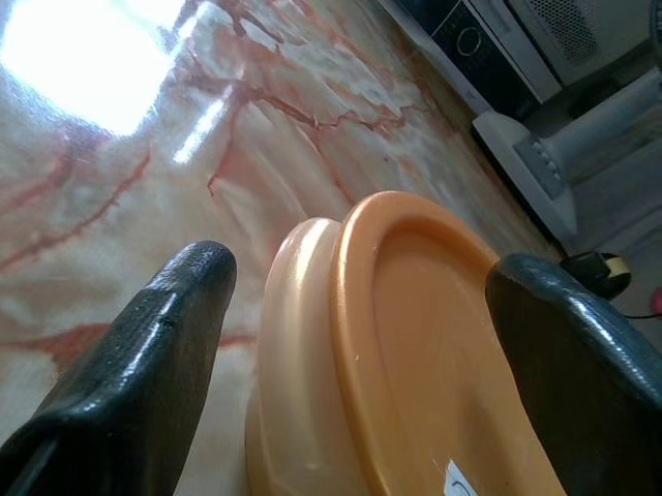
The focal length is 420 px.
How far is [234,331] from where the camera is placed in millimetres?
127

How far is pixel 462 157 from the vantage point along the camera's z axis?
0.461m

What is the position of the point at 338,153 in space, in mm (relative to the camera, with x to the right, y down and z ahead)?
(4, -54, 242)

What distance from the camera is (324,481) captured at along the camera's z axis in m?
0.077

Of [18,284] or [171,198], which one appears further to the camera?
[171,198]

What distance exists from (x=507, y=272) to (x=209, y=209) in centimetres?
10.2

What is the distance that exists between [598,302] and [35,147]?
0.466 feet

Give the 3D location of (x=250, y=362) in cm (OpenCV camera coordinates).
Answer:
(-2.4, 3.4, 12.5)

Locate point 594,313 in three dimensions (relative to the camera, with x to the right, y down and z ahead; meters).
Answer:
(0.043, 0.011, 0.068)

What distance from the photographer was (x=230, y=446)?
0.105m

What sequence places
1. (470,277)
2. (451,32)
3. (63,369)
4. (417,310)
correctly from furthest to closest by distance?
(451,32) > (470,277) > (417,310) > (63,369)

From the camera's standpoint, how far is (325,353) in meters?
0.087

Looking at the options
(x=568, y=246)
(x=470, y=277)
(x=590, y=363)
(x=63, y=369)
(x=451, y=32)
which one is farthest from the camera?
(x=451, y=32)

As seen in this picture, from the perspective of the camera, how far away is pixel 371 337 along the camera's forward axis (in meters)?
0.089

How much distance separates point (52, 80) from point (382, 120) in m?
0.241

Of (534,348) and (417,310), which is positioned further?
(417,310)

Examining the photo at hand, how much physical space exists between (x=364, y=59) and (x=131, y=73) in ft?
0.906

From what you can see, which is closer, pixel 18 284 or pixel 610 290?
pixel 18 284

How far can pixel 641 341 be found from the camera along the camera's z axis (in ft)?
0.208

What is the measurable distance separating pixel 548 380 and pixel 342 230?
5.7 centimetres

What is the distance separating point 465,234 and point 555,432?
0.101 metres

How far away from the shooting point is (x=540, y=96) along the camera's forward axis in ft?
2.718

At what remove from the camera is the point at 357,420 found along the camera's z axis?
0.077 m
